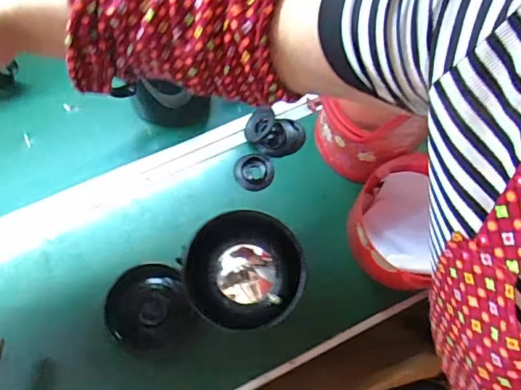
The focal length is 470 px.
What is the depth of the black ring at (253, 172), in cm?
74.0
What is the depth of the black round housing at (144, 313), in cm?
65.6
